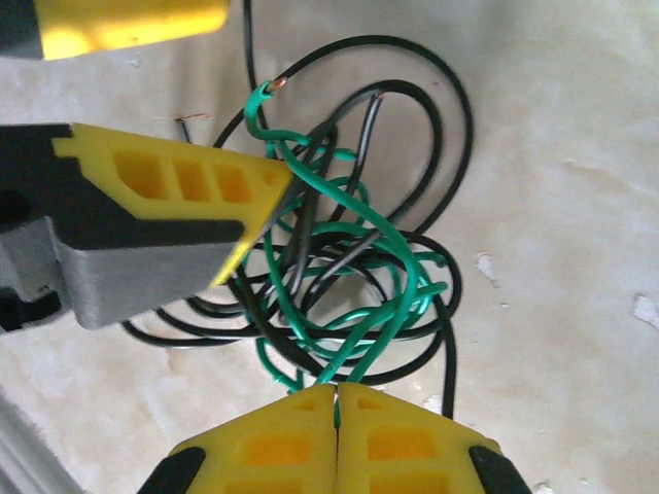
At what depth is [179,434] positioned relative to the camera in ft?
0.581

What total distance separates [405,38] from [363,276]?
93 millimetres

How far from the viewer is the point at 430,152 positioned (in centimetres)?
15.2

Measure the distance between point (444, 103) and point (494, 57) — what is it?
2.4 cm

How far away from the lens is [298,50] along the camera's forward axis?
0.546 feet

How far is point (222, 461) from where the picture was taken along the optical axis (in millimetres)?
60

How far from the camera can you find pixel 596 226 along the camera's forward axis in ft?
0.449

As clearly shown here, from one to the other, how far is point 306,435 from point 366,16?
0.155 meters

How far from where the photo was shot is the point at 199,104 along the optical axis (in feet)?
0.585

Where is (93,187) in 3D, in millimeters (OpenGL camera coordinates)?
(-43, 12, -73)

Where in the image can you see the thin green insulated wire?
[407,270]

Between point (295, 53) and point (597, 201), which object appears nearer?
point (597, 201)

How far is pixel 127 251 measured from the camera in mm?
72

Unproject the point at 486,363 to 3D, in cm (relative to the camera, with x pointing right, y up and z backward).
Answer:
(5.6, -4.0, -14.5)

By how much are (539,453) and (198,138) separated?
182mm

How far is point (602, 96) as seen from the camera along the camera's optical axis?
0.137m

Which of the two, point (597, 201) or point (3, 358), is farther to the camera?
point (3, 358)

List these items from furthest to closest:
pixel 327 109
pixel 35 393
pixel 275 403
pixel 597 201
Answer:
pixel 35 393
pixel 327 109
pixel 597 201
pixel 275 403
